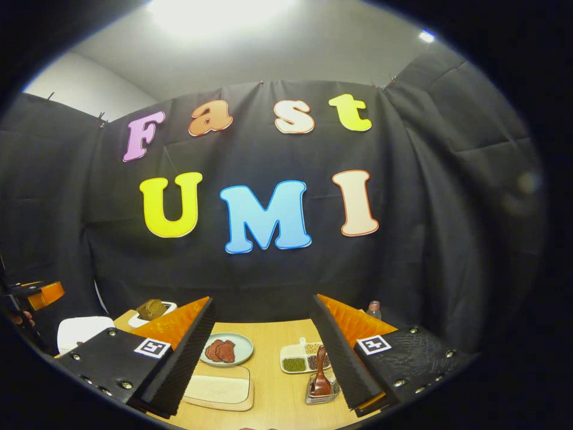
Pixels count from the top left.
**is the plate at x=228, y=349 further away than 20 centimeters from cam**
Yes

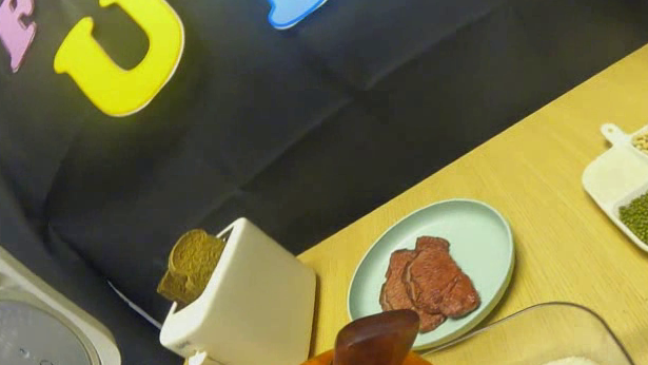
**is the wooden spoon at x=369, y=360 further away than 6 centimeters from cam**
Yes

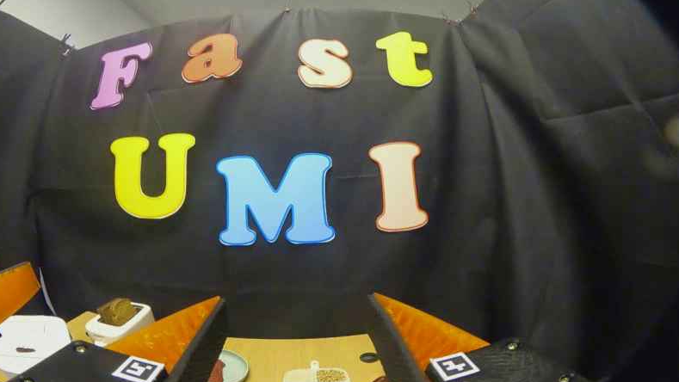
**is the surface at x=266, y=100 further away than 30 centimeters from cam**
Yes

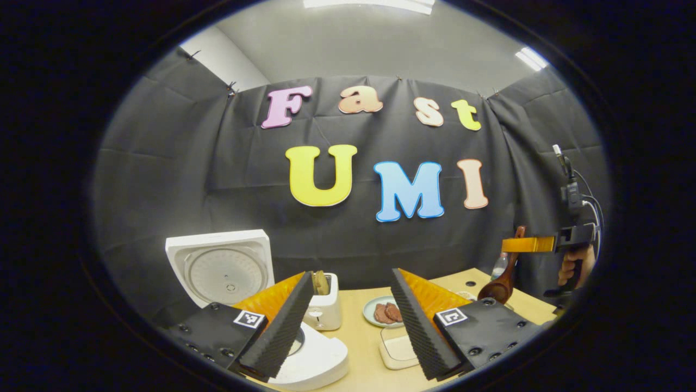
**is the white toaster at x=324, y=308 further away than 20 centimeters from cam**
Yes

